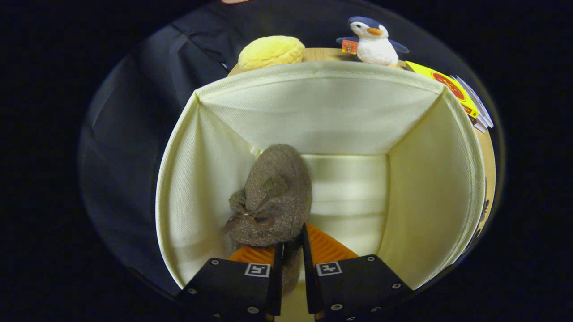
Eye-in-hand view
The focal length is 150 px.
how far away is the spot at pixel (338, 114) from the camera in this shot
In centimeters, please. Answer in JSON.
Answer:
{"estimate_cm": 11.4}
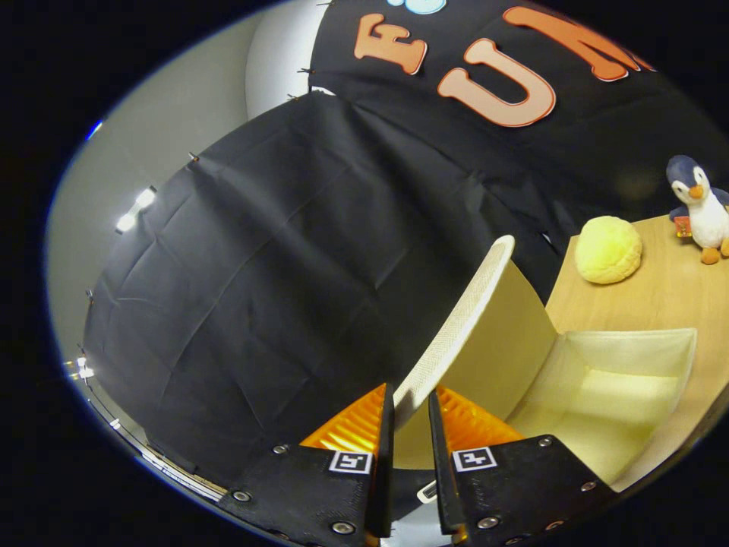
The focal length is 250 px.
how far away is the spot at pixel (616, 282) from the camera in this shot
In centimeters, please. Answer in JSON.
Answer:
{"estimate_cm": 32.5}
